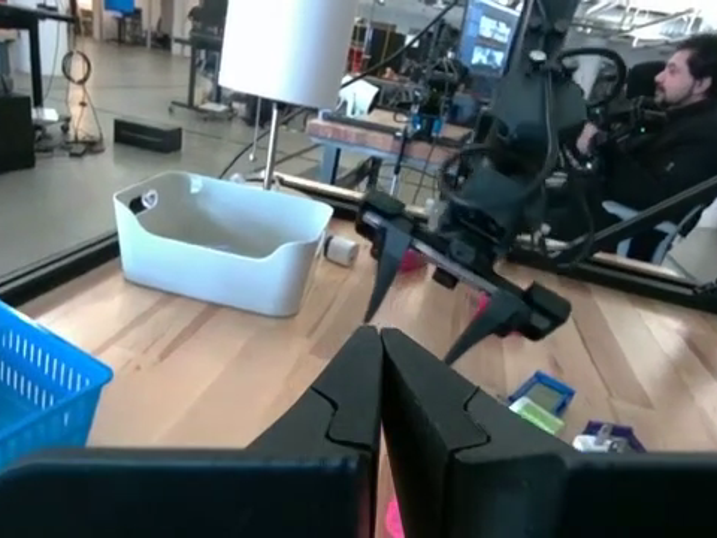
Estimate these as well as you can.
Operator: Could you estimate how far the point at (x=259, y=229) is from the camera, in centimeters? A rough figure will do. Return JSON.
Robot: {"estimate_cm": 59}
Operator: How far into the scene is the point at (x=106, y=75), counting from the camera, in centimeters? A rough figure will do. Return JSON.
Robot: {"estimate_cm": 436}
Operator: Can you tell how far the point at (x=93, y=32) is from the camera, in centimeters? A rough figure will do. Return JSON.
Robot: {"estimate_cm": 429}
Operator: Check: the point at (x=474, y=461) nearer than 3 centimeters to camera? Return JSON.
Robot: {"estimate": false}
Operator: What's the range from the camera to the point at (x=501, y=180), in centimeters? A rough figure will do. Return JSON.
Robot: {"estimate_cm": 37}
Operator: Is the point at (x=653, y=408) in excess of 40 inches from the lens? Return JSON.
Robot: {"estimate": false}
